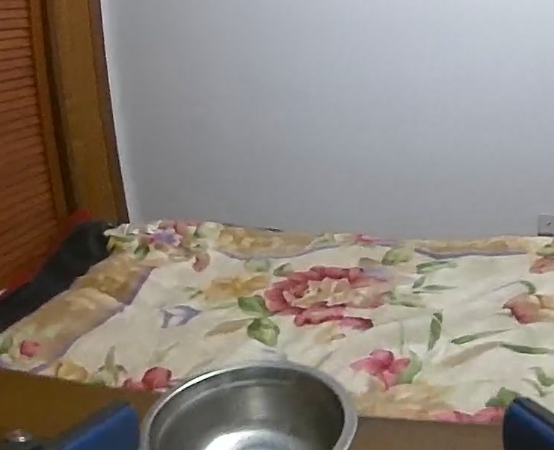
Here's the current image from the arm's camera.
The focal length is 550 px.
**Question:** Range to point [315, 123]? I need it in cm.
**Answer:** 213 cm.

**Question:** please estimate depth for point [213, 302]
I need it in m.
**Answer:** 1.18 m.

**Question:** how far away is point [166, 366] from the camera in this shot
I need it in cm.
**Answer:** 95 cm.

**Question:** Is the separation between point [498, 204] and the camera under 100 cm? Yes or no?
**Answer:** No.

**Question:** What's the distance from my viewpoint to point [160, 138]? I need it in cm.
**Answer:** 239 cm.

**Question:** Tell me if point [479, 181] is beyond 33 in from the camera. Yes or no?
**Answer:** Yes.

